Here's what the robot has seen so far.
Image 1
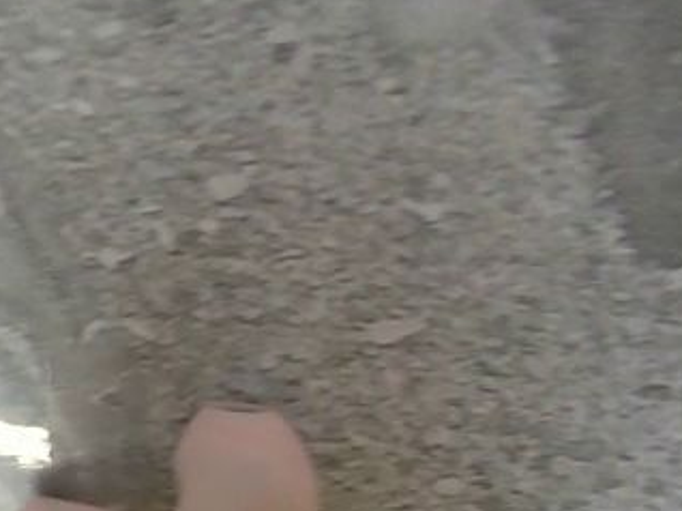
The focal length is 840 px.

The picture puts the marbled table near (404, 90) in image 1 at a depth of 0.08 m.
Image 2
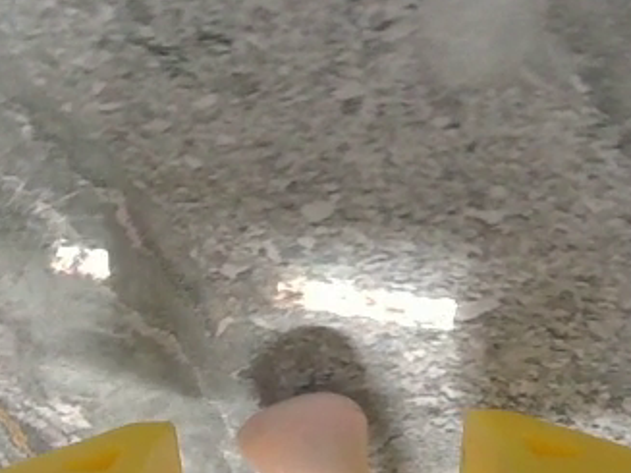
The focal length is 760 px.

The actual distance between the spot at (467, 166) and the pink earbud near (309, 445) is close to 0.04 m.
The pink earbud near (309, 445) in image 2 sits 0.10 m from the camera.
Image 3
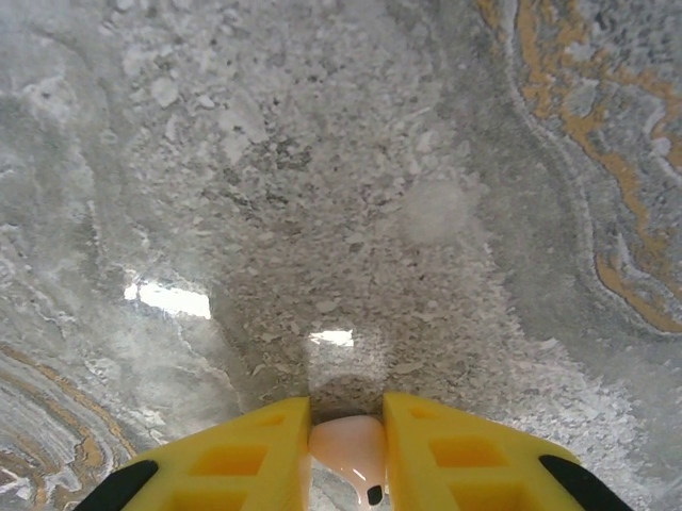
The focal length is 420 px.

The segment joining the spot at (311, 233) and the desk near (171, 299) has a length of 0.03 m.
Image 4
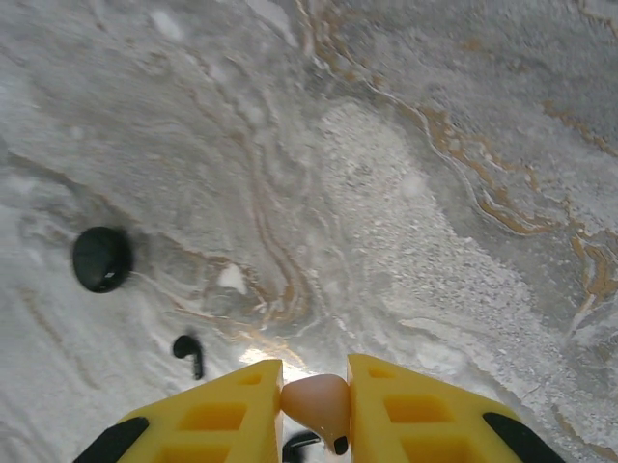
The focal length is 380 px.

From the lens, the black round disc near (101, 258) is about 0.26 m away.
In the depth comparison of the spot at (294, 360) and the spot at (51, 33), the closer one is the spot at (294, 360).
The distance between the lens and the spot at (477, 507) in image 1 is 0.10 m.
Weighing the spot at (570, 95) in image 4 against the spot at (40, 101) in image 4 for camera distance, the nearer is the spot at (570, 95) in image 4.
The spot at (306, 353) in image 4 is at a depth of 0.23 m.
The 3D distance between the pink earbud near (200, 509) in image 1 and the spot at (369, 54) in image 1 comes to 0.05 m.
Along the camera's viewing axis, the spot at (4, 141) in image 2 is 0.09 m out.
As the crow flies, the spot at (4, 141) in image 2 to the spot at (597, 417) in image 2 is 0.08 m.
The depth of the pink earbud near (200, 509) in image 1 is 0.09 m.
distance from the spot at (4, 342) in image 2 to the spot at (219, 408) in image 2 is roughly 0.03 m
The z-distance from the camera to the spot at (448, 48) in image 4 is 0.19 m.
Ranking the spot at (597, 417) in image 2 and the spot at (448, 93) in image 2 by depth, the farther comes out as the spot at (597, 417) in image 2.
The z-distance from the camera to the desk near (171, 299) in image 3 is 0.08 m.
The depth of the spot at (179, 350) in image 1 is 0.09 m.
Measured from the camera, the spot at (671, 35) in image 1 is 0.08 m away.
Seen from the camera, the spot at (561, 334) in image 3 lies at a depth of 0.09 m.
